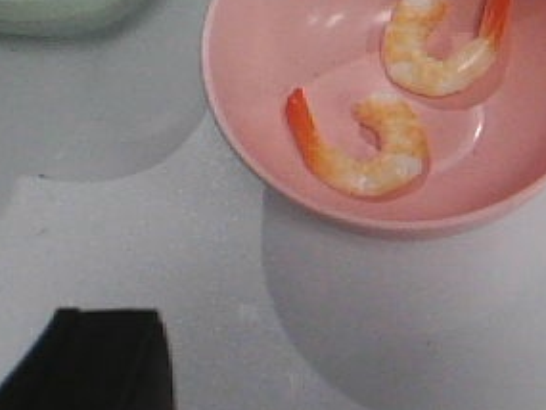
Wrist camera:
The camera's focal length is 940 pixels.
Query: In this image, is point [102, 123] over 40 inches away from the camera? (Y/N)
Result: N
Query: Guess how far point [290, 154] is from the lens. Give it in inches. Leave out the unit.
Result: 13.2
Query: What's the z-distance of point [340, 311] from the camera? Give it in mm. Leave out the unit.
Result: 330
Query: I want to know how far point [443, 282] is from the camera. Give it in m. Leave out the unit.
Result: 0.329
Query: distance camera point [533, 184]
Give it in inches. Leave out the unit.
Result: 10.8
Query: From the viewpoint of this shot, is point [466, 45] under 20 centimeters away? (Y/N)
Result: N
